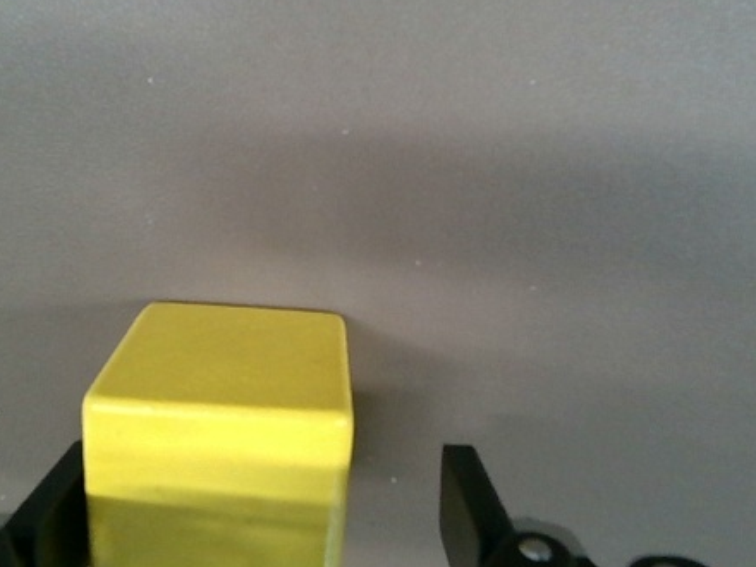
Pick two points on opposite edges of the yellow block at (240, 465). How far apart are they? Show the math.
Actual size ≈ 5.0 cm
Opposite edges: (85, 457), (348, 472)
Apparent size = √((348 − 85)² + (472 − 457)²) = 263 px
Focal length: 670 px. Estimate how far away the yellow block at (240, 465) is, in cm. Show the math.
Distance = focal length × actual size ÷ apparent size = 670 × 5.0 ÷ 263 = 12.7 cm
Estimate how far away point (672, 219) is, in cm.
15.9
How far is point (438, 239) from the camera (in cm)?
16.2
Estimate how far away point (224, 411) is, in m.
0.124
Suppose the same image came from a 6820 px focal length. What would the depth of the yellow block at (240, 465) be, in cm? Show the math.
Distance = focal length × actual size ÷ apparent size = 6820 × 5.0 ÷ 263 = 129.7 cm
